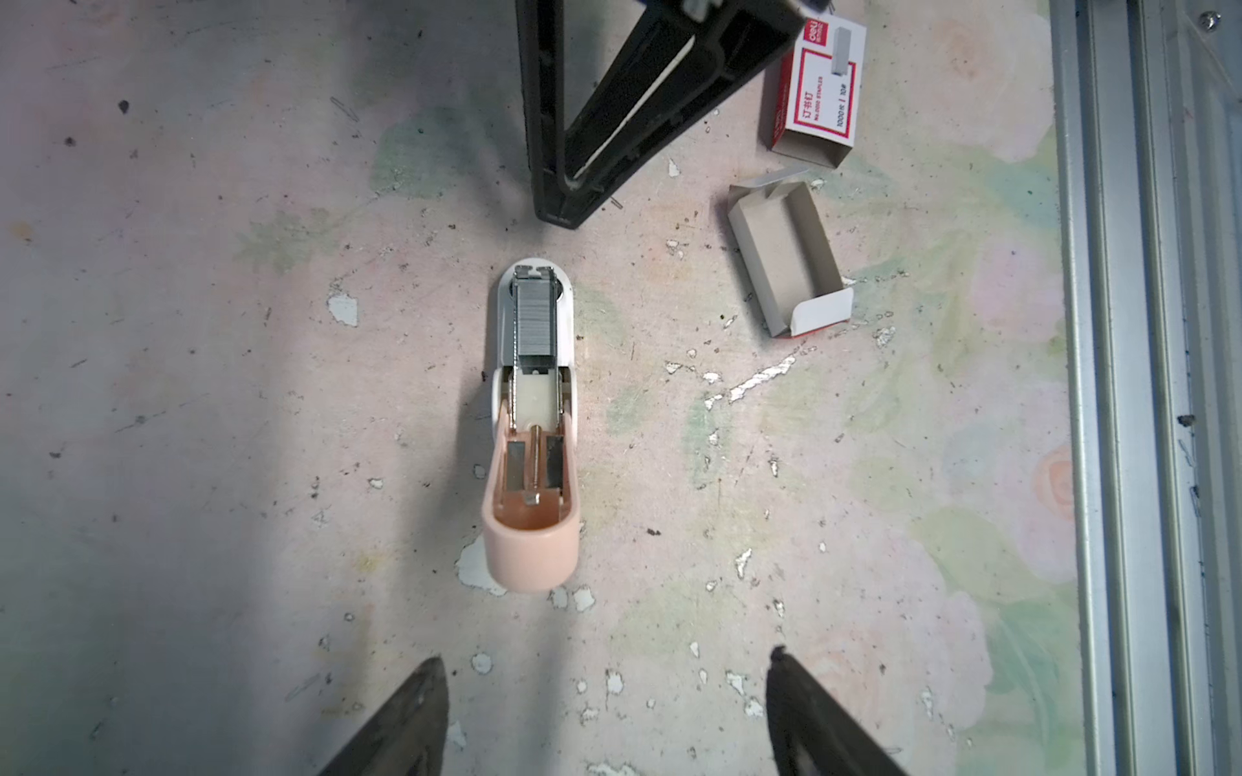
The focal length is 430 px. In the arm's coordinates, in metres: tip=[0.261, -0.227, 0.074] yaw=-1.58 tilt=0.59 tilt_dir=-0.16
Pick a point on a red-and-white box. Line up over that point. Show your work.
Red-and-white box: at (821, 68)
Spot straight below the gripper: (582, 593)
Gap right in the picture ≈ 0.096 m
Gap up in the picture ≈ 0.192 m
Picture right, in the arm's axes = (cos(yaw), sin(yaw)) = (cos(-1.58), sin(-1.58)) = (-0.009, -1.000)
Picture up, in the arm's axes = (-sin(yaw), cos(yaw)) = (1.000, -0.009)
Move = gap right × picture right + gap up × picture up = 0.096 × (-0.009, -1.000) + 0.192 × (1.000, -0.009) = (0.191, -0.098) m
New position = tip + move = (0.261, -0.227) + (0.191, -0.098) = (0.452, -0.325) m
Distance to move = √(0.191² + (-0.098)²) = 0.215 m
Lined up already (within 0.02 m)? 0.215 ≥ 0.02, so no
